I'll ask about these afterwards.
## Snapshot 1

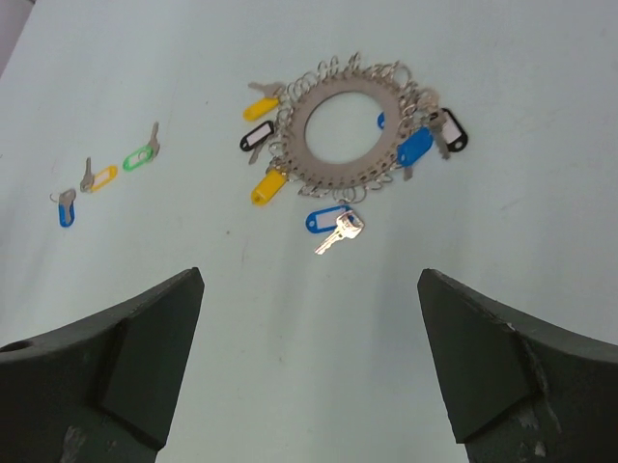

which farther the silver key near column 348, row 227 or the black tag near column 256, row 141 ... black tag
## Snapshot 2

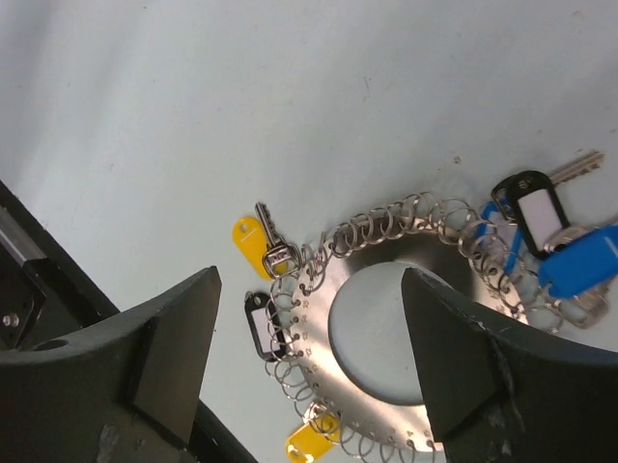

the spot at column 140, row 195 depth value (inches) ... 11.8
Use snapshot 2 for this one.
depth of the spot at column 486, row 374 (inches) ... 3.0
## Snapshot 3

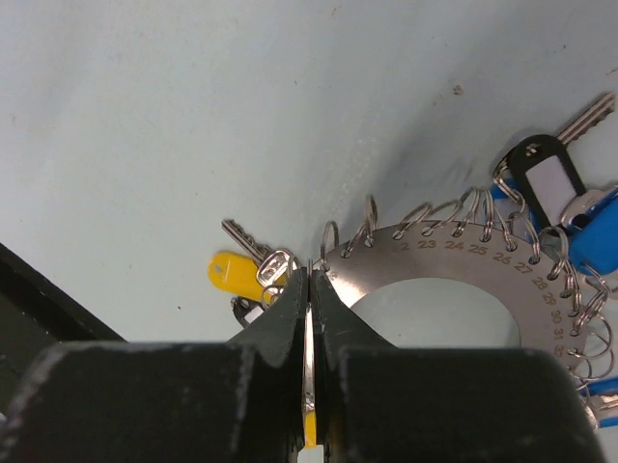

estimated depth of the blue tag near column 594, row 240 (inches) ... 6.3
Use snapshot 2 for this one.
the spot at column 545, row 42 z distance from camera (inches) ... 7.5
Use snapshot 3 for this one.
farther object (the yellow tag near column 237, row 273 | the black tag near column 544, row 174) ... yellow tag
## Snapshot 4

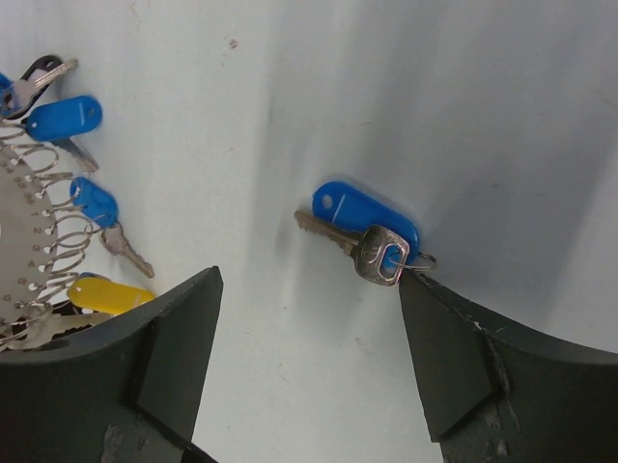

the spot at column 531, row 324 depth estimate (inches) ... 5.3
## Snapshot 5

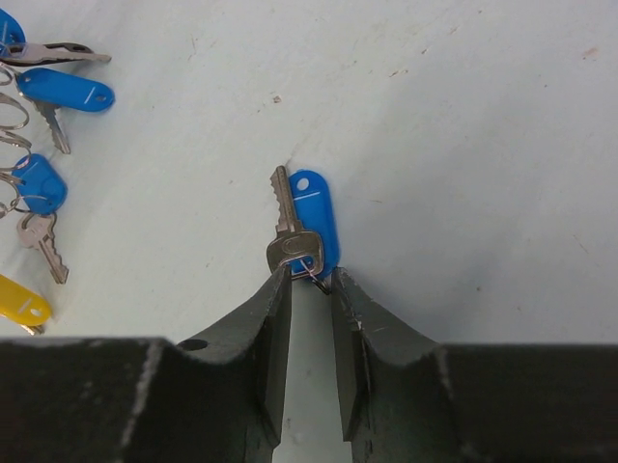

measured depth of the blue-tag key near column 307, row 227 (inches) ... 6.4
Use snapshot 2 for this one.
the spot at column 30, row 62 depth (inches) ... 13.3
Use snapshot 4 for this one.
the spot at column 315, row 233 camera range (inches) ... 6.7
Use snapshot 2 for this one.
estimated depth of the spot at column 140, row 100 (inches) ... 11.5
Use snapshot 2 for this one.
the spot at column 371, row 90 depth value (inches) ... 8.9
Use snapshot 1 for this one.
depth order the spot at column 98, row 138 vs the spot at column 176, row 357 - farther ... spot at column 98, row 138
